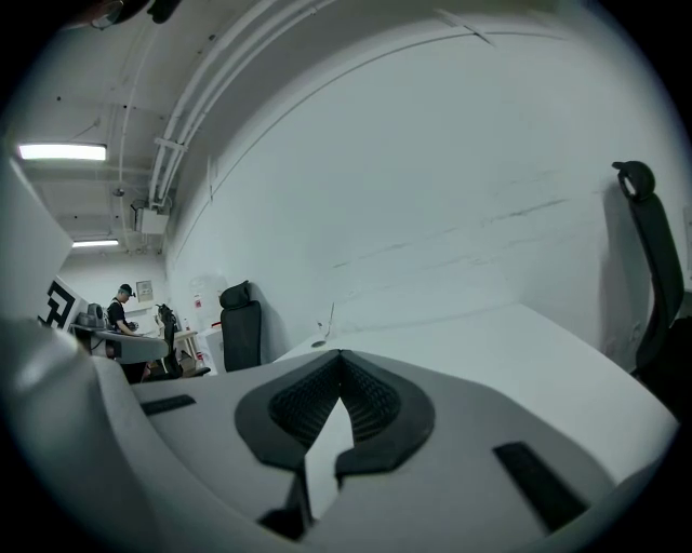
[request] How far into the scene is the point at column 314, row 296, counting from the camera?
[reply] 32.0 in
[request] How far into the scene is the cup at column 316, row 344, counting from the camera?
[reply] 26.4 in
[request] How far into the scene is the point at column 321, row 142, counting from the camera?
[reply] 28.5 in
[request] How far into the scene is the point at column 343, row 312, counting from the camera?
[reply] 29.2 in
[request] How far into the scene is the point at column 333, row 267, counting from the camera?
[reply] 29.4 in
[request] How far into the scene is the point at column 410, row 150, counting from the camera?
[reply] 21.4 in
